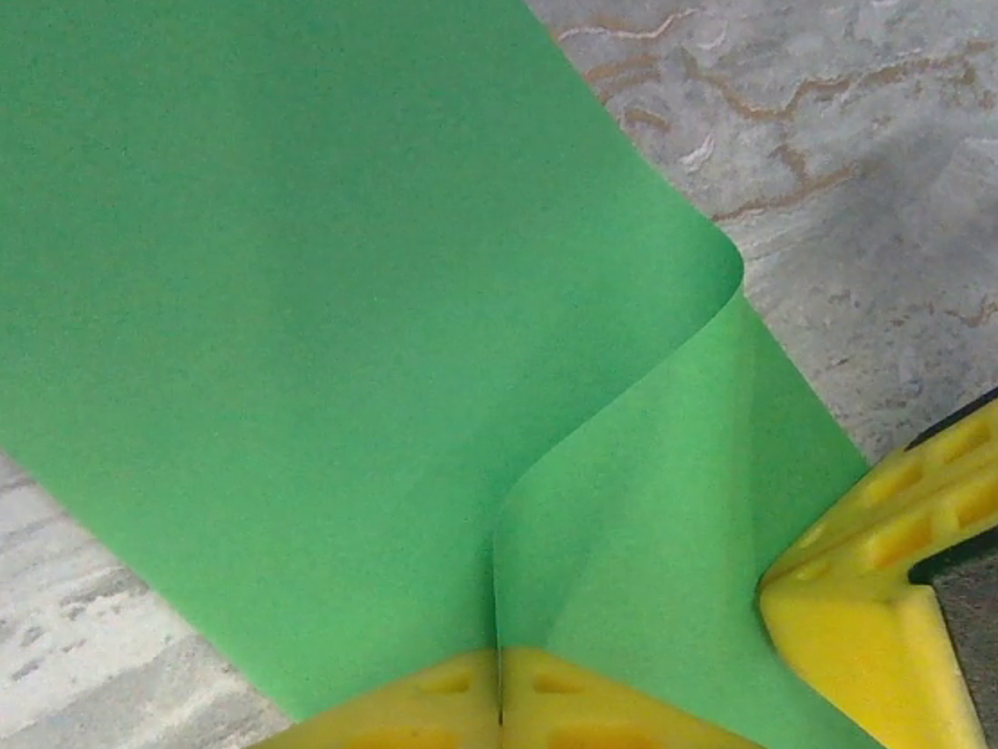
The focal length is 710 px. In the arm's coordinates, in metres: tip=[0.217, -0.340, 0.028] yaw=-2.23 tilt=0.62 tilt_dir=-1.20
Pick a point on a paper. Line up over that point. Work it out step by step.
Paper: pixel (263, 315)
Spot straight below the gripper: (468, 667)
Offset right in the image ~ -0.029 m
Offset up in the image ~ 0.049 m
Image right, in the arm's axes = (cos(yaw), sin(yaw)) = (cos(-2.23), sin(-2.23)) = (-0.612, -0.790)
Image up, in the arm's axes = (-sin(yaw), cos(yaw)) = (0.790, -0.612)
Move = offset right * image right + offset up * image up = -0.029 * (-0.612, -0.790) + 0.049 * (0.790, -0.612) = (0.056, -0.007) m
New position = tip + move = (0.217, -0.340) + (0.056, -0.007) = (0.273, -0.347) m
Length of the move = sqrt(0.056**2 + (-0.007)**2) = 0.056 m
Already lined up (within 0.02 m)? 0.056 >= 0.02, so no
